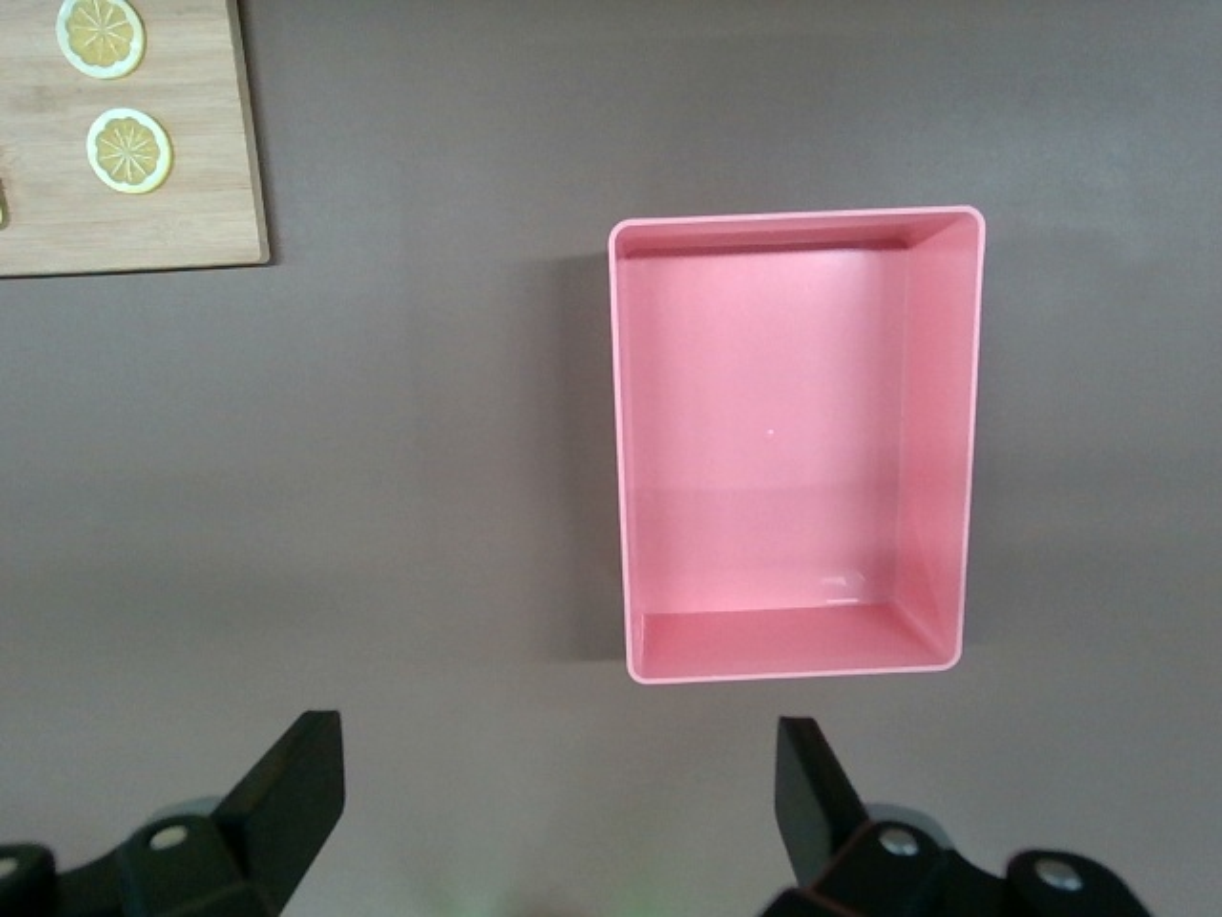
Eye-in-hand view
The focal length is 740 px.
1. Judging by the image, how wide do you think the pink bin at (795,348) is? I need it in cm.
about 25.8 cm
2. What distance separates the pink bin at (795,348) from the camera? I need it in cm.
about 58.1 cm
